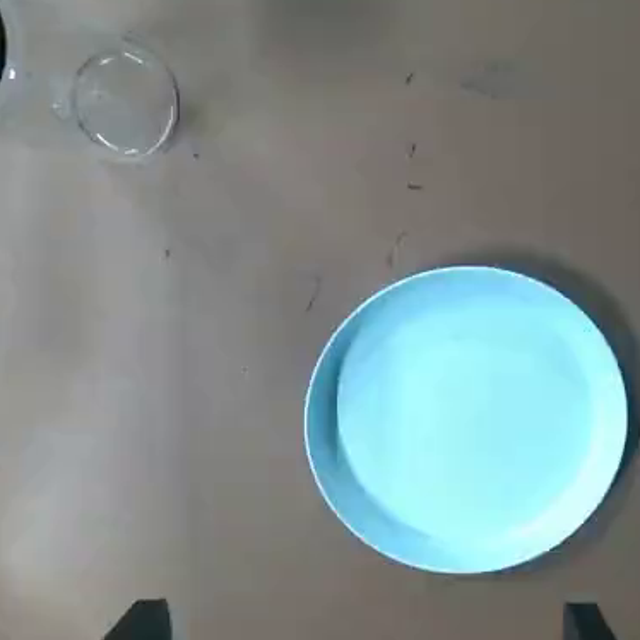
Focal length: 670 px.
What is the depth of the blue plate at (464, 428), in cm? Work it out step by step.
Physical span ≈ 18.8 cm
Edges: (305, 420), (627, 420)
Apparent span = 627 − 305 = 322 px
Depth = focal length × physical span / apparent span = 670 × 18.8 / 322 = 39.1 cm
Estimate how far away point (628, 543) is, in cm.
42.0
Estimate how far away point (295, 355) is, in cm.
39.1
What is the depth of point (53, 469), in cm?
40.8
